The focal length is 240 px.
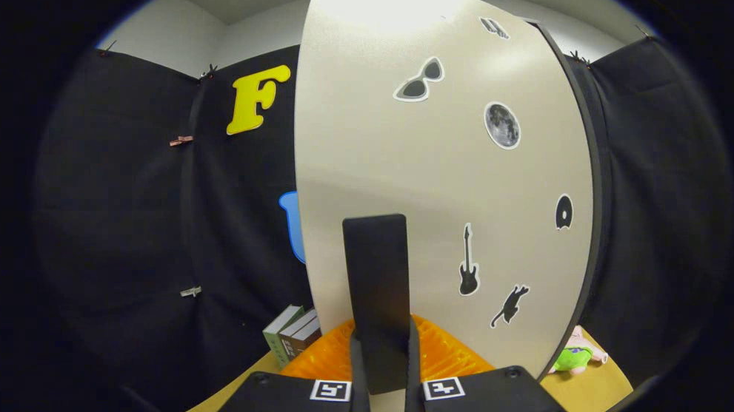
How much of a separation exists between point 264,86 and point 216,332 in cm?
113.9

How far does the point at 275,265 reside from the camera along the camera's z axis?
34.06 inches

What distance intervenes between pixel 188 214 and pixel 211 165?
253mm

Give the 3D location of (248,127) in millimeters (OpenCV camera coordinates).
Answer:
(-483, -364, 854)

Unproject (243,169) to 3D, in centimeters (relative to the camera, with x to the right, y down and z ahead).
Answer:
(-50.2, -17.4, 88.6)

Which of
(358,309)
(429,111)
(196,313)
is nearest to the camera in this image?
(358,309)

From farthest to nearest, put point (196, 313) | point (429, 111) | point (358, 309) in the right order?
point (196, 313) → point (429, 111) → point (358, 309)

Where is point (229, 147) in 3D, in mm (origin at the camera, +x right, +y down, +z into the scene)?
(-571, -280, 869)

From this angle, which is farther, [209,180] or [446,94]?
[209,180]

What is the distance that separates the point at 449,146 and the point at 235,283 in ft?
3.233

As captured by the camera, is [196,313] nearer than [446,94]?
No

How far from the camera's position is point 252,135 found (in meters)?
0.863

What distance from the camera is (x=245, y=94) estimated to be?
0.827 meters

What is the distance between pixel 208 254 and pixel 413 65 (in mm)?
1025

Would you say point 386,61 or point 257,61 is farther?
point 257,61

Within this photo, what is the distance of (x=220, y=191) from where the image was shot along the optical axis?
84.4 cm

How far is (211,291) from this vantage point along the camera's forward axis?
799mm

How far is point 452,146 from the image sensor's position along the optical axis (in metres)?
0.162

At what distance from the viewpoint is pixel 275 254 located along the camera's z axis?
2.888 ft

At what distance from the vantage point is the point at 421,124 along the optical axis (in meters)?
0.159

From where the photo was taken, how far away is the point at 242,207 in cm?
88.7

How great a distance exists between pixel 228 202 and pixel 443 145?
0.920m

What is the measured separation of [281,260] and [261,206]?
256mm
